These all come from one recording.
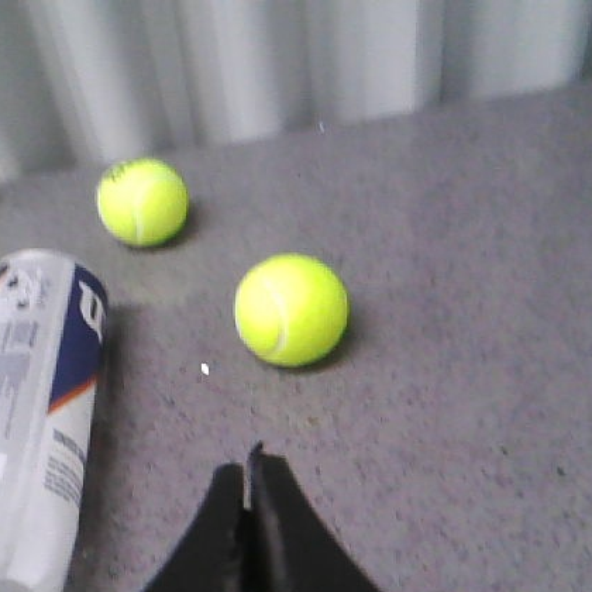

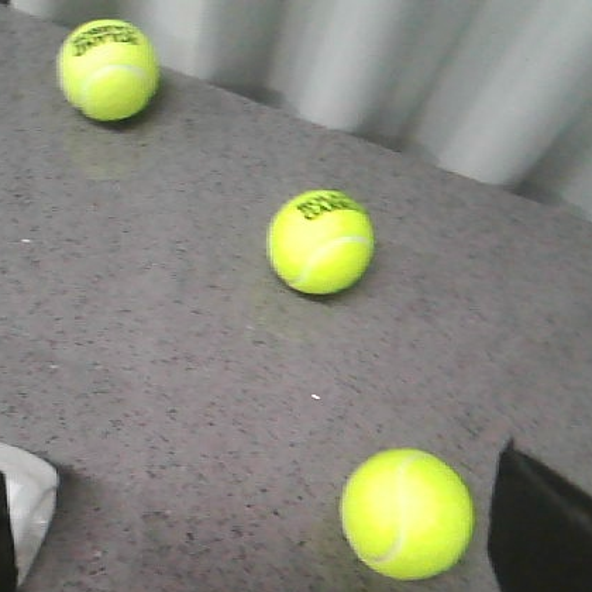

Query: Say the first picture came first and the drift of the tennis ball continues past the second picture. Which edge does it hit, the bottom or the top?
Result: The bottom.
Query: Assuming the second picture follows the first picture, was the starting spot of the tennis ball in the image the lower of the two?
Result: No.
